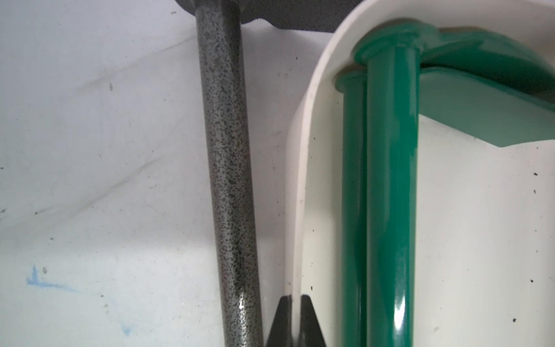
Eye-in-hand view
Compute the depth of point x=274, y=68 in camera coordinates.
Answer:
5.5 inches
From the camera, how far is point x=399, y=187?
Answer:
3.5 inches
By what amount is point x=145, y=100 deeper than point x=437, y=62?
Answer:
1.2 inches
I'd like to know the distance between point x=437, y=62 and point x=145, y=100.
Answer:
6.0 inches
